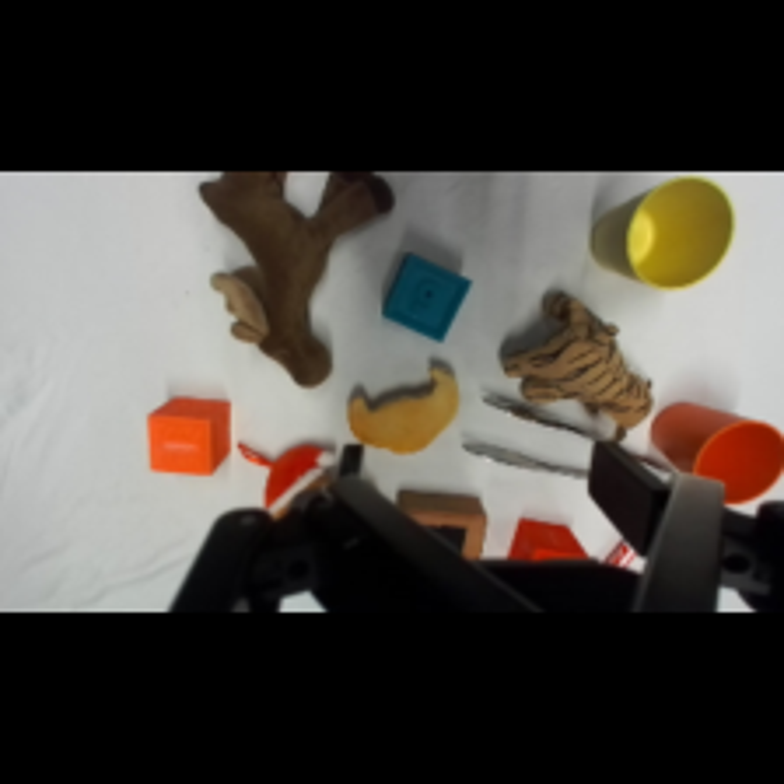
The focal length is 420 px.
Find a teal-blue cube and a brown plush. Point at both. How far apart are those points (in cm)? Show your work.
Teal-blue cube: pixel (425, 299), depth ≈ 35.1 cm
Brown plush: pixel (271, 299), depth ≈ 34.8 cm
Gap across the image ≈ 12.7 cm
Depth gap = 35.1 − 34.8 = 0.3 cm
Distance = √(gap across the image² + depth gap²) = √(12.7² + 0.3²) = 12.7 cm
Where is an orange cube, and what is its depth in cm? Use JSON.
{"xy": [187, 435], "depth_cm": 37.7}
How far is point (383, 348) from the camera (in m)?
0.411
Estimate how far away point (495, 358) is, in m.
0.417
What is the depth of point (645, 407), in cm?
37.7
